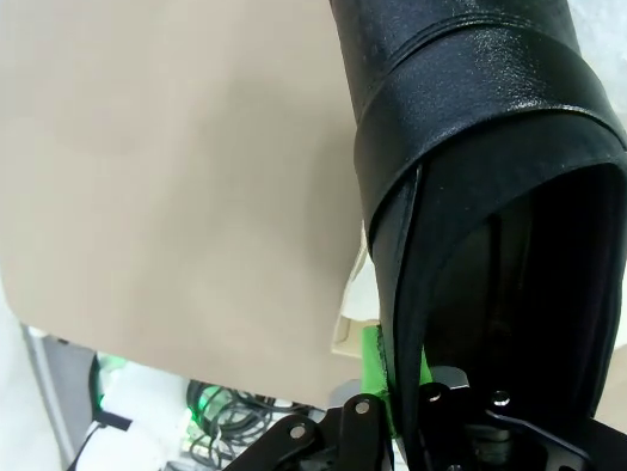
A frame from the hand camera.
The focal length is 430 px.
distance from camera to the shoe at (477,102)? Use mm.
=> 82 millimeters
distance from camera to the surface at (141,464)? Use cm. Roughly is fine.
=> 50 centimeters
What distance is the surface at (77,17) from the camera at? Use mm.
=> 346 millimeters
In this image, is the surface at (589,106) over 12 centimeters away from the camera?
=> no
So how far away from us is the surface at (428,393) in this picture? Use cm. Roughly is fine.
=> 11 centimeters
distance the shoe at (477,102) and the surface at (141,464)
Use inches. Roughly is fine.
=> 24 inches
